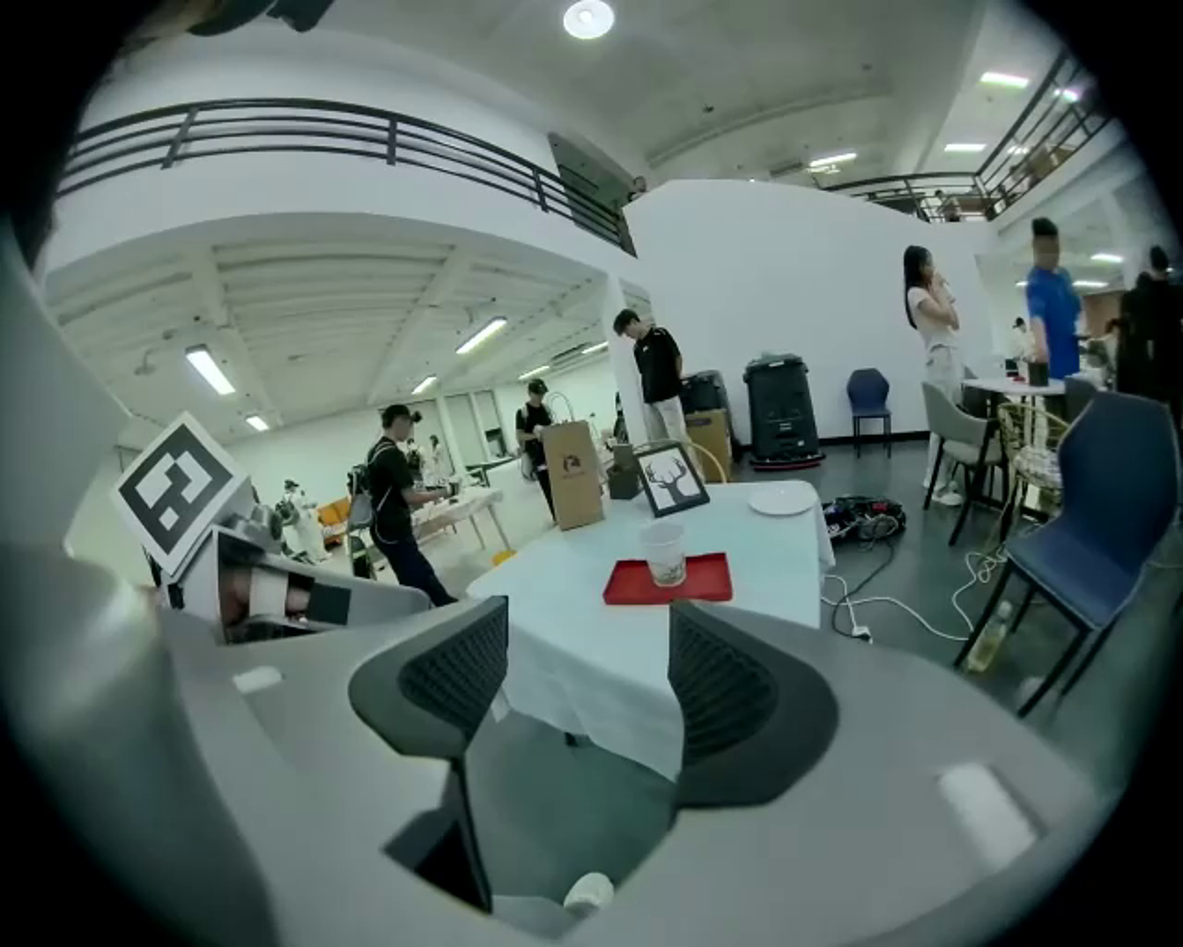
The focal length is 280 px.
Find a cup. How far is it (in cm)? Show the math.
Position in the image: (662, 541)
Edges: (661, 524), (665, 585)
Size in the image = √((665 − 661)² + (585 − 524)²) = 61 px
True size ≈ 9.5 cm
Distance from the camera = focal length × true size / size in the image = 280 × 9.5 / 61 = 43.6 cm
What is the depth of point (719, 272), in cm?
261.5
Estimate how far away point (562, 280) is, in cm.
311.7
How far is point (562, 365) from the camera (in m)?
5.339
